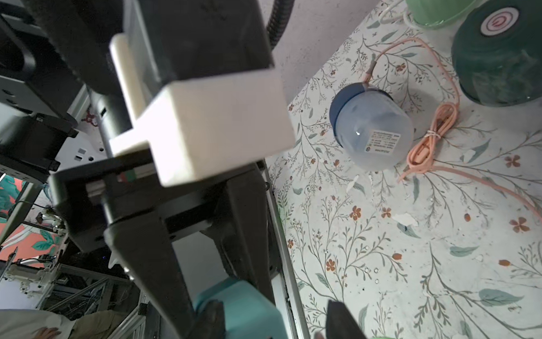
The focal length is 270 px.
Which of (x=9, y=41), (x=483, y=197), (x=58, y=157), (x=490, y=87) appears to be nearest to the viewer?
(x=9, y=41)

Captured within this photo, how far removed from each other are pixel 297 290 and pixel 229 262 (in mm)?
287

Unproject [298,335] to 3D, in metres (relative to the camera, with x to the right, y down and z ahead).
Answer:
(0.038, 0.214, 0.384)

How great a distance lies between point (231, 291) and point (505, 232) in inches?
10.88

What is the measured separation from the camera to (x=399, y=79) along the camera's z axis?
435mm

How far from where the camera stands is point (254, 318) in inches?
4.26

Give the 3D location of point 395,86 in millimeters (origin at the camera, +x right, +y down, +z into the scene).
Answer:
(201, -124, 436)

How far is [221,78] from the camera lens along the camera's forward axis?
0.064m

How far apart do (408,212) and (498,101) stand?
0.481ft

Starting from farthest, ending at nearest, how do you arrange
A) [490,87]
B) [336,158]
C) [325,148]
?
[325,148]
[336,158]
[490,87]

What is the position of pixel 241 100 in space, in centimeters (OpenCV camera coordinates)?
(-0.7, -1.6, 6.7)

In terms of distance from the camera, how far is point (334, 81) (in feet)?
1.853

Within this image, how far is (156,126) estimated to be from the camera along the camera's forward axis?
2.76 inches

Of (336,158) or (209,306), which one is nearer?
(209,306)

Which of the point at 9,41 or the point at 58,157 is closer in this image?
the point at 9,41

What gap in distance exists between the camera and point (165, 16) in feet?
0.203

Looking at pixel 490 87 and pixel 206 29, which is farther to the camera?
pixel 490 87

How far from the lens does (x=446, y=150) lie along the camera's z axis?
13.16 inches

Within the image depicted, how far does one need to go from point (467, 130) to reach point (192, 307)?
13.87 inches

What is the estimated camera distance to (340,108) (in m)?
0.372

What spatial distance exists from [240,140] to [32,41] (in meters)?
0.164

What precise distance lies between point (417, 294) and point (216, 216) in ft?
0.820

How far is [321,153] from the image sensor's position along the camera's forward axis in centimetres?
50.3
